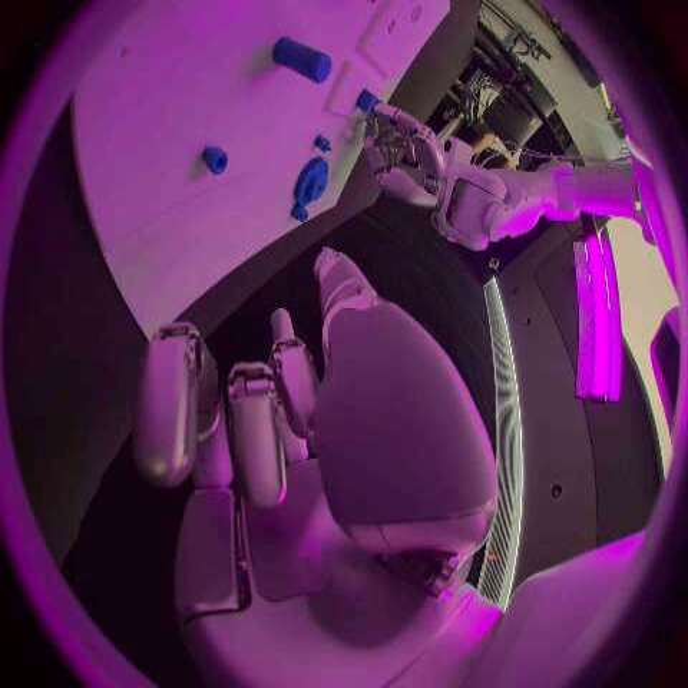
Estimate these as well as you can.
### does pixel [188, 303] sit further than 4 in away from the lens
Yes

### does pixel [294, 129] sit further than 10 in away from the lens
No

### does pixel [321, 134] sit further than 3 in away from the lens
Yes

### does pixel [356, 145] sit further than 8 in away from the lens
Yes

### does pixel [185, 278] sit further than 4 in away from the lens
Yes

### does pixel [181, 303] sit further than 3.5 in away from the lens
Yes

